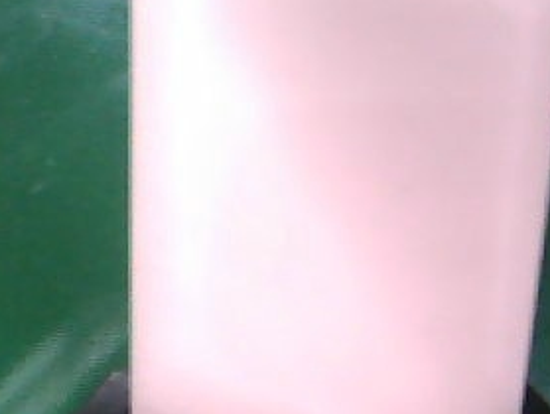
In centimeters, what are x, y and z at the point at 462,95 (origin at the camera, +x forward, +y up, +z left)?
(8.4, 1.0, -1.6)

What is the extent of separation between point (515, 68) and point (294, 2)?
0.82 inches

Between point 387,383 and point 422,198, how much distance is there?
0.057 feet

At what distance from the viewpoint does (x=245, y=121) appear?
0.084 metres

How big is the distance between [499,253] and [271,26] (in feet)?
0.099

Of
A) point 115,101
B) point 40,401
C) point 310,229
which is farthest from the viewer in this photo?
point 40,401

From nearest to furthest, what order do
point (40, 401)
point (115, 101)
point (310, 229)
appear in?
point (310, 229) → point (115, 101) → point (40, 401)

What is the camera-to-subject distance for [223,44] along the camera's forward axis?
83mm

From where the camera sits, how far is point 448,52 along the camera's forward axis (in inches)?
3.26

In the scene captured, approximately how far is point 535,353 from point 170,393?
0.509ft

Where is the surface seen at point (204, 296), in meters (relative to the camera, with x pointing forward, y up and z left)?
(0.089, -0.008, 0.006)

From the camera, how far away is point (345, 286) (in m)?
0.086

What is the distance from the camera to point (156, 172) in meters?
0.091

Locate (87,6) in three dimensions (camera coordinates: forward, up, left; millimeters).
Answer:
(217, 44, 41)

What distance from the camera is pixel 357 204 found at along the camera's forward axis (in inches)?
3.31

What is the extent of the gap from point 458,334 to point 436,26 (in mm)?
28

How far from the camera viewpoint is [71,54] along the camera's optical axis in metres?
0.221

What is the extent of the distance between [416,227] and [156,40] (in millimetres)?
29

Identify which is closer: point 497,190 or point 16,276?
point 497,190

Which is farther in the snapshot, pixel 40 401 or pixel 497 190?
pixel 40 401

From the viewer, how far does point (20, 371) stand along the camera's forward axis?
24.9 centimetres

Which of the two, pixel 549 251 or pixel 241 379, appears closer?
pixel 241 379

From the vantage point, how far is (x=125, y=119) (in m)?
0.223
